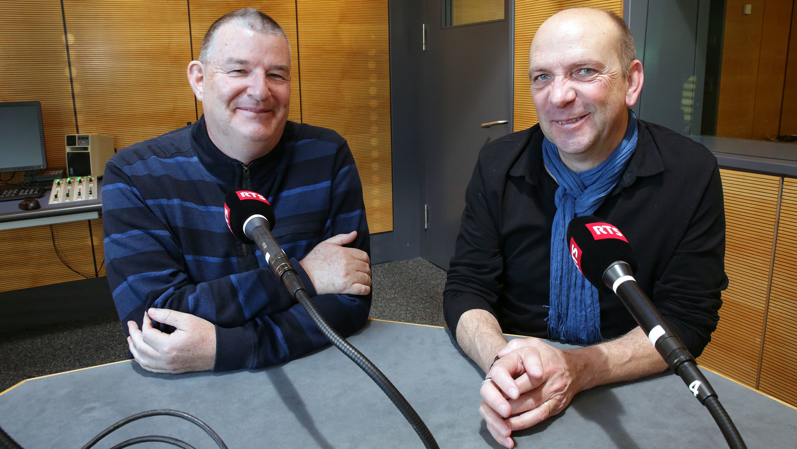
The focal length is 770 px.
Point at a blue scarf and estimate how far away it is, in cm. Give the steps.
Location: (570, 206)
Edges: (563, 340), (629, 110)
Size in the image = sqrt((629 - 563)**2 + (340 - 110)**2) = 239 px
Physical size ~ 36.2 cm
Distance from the camera = focal length * physical size / size in the image = 770 * 36.2 / 239 = 116.6 cm
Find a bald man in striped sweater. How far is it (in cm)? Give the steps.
Location: (192, 235)
Edges: (214, 370), (259, 12)
Size in the image = sqrt((259 - 214)**2 + (370 - 12)**2) = 361 px
Physical size ~ 55.7 cm
Distance from the camera = focal length * physical size / size in the image = 770 * 55.7 / 361 = 118.8 cm
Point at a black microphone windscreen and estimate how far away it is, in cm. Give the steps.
Location: (597, 247)
Edges: (573, 219), (632, 271)
Size in the image = sqrt((632 - 573)**2 + (271 - 219)**2) = 79 px
Physical size ~ 8.0 cm
Distance from the camera = focal length * physical size / size in the image = 770 * 8.0 / 79 = 78.0 cm
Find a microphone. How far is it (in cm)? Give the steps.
Location: (257, 231)
Edges: (229, 195), (432, 447)
Size in the image = sqrt((432 - 229)**2 + (447 - 195)**2) = 324 px
Physical size ~ 35.8 cm
Distance from the camera = focal length * physical size / size in the image = 770 * 35.8 / 324 = 85.1 cm
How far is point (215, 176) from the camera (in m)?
1.220
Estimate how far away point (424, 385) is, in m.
0.950
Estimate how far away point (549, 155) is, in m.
1.206
